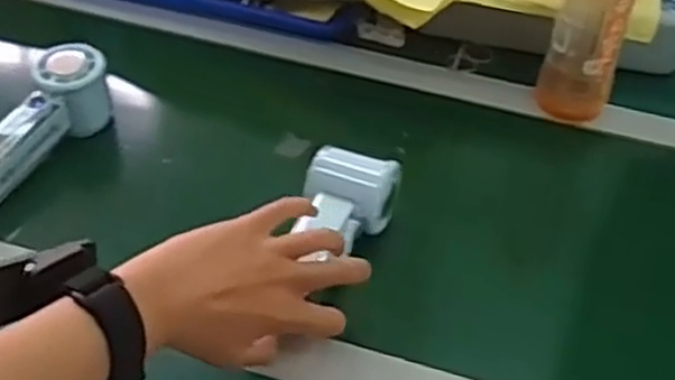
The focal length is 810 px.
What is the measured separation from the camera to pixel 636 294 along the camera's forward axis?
960 mm

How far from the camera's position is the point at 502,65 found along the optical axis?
811 millimetres

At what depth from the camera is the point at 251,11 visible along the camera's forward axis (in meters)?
0.817

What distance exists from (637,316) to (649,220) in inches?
4.53

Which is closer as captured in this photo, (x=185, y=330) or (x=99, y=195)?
(x=185, y=330)

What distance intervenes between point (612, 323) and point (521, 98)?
14.17 inches

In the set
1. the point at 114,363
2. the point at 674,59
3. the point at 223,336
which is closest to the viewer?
the point at 114,363

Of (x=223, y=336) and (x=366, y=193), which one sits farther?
(x=366, y=193)

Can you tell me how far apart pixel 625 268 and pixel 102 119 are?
63.7 cm

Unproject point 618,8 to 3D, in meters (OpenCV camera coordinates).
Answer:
(0.233, -0.150, 0.659)

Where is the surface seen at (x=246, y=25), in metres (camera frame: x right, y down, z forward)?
(-0.093, -0.169, 0.824)

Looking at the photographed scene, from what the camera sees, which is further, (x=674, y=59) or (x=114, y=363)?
(x=674, y=59)

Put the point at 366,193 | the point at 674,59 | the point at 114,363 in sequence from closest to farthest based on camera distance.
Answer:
the point at 114,363
the point at 366,193
the point at 674,59

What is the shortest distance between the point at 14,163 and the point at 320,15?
0.334 meters

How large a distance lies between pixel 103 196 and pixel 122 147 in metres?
0.046

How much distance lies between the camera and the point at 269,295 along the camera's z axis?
494 millimetres

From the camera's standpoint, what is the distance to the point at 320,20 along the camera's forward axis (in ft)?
2.666

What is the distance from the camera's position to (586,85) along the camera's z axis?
2.302 ft

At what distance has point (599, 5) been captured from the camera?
65.6 centimetres

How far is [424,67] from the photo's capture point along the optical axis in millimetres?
786

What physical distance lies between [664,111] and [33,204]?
1.982 ft

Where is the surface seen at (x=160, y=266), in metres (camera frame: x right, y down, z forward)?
(-0.099, 0.042, 0.458)

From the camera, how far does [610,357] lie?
0.969 m
